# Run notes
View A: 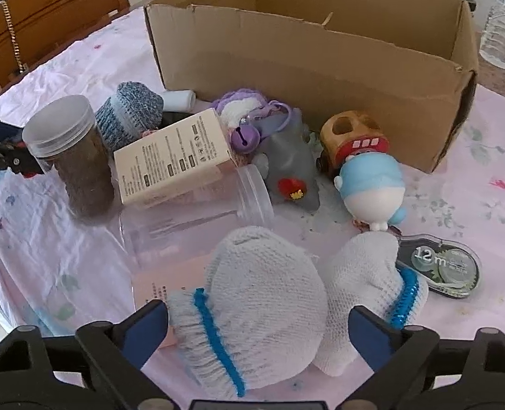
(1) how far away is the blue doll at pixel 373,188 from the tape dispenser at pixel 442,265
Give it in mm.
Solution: around 71 mm
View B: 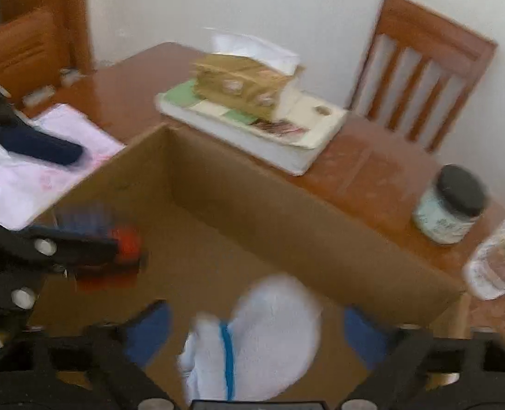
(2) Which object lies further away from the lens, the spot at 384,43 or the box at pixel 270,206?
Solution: the spot at 384,43
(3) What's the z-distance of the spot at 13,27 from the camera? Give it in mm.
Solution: around 451 mm
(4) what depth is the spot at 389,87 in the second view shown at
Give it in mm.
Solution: around 1063 mm
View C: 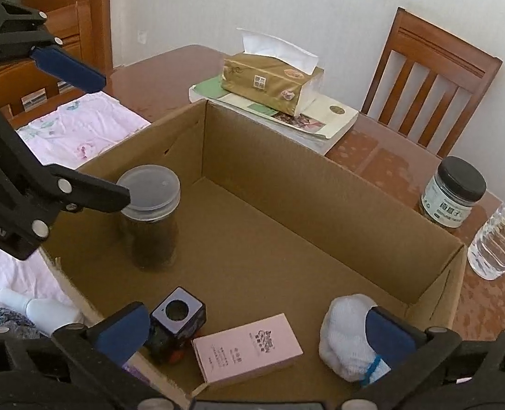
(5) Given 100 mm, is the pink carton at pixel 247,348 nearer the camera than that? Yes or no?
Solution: no
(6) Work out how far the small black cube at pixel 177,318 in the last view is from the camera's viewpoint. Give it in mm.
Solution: around 240 mm
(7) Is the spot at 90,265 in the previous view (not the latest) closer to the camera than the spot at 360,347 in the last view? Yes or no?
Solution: yes
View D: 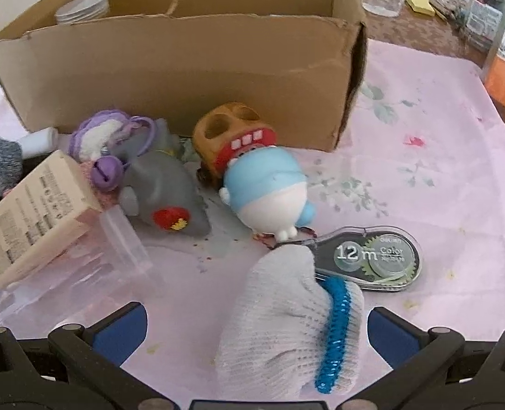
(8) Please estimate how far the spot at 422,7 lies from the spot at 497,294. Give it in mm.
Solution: around 494 mm
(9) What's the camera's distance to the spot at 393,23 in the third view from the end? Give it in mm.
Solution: around 920 mm
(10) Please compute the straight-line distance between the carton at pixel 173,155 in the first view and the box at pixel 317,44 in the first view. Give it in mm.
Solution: around 130 mm
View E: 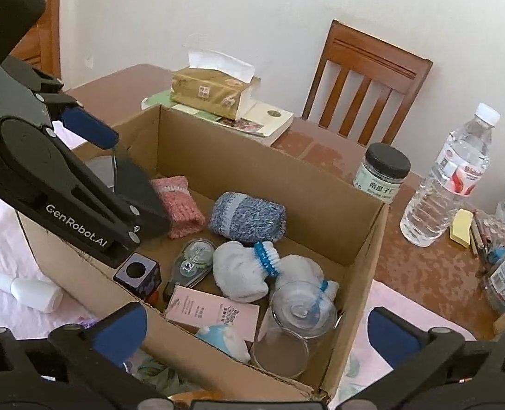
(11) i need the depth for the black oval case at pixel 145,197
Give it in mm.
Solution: around 222 mm
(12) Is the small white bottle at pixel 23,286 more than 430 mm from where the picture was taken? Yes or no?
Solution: no
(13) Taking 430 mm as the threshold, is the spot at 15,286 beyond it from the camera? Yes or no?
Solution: no
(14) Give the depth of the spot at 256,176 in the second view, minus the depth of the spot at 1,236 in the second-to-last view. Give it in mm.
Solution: 117 mm
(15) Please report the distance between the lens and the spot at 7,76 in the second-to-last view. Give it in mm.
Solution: around 224 mm
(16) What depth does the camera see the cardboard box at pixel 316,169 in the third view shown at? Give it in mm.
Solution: around 306 mm
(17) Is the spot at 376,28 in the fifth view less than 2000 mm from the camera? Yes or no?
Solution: yes
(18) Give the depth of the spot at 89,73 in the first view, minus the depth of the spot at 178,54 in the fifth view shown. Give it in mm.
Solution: -1104 mm
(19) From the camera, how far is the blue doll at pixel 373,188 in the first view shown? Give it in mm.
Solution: around 210 mm
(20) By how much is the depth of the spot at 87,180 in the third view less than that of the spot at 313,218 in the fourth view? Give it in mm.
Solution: 65 mm
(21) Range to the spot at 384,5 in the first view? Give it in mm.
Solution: around 356 mm
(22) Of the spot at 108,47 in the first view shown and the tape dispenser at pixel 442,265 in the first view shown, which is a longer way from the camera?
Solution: the spot at 108,47 in the first view shown
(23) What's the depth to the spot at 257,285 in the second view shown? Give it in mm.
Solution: around 316 mm
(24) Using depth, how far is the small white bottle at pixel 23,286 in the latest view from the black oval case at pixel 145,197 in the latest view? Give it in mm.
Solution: around 181 mm
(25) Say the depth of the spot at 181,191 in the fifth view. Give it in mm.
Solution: around 394 mm
